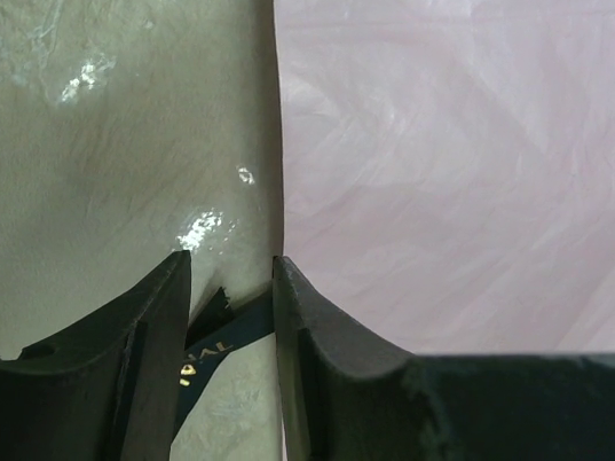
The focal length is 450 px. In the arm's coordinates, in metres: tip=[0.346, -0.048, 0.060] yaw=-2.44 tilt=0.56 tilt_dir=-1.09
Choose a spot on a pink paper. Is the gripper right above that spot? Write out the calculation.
Pink paper: pixel (446, 41)
Where the gripper would land: (220, 214)
Gap right in the picture ≈ 0.090 m
Gap up in the picture ≈ 0.072 m
Picture right, in the arm's axes = (cos(yaw), sin(yaw)) = (cos(-2.44), sin(-2.44)) = (-0.764, -0.645)
Picture up, in the arm's axes = (-sin(yaw), cos(yaw)) = (0.645, -0.764)
Move = gap right × picture right + gap up × picture up = 0.090 × (-0.764, -0.645) + 0.072 × (0.645, -0.764) = (-0.022, -0.113) m
Target = tip + move = (0.346, -0.048) + (-0.022, -0.113) = (0.324, -0.161) m
Length of the move = √((-0.022)² + (-0.113)²) = 0.115 m
Lined up (within 0.02 m)? 0.115 ≥ 0.02, so no
